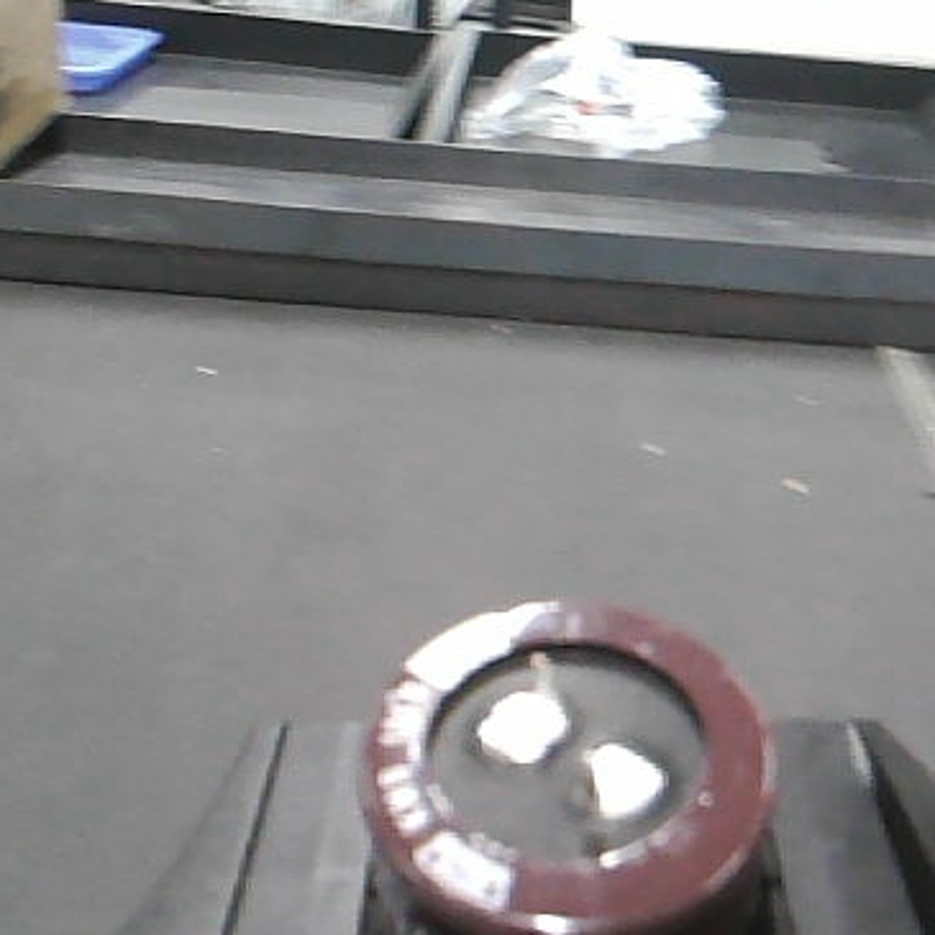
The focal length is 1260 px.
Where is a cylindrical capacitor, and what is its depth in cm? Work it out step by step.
Position in the image: (569, 767)
Edges: (380, 863), (759, 863)
Size in the image = 759 - 380 = 379 px
True size ≈ 2.8 cm
Distance = focal length * true size / size in the image = 1260 * 2.8 / 379 = 9.3 cm
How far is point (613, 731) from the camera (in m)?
0.100
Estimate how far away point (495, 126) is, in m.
1.484
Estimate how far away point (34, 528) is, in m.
0.690
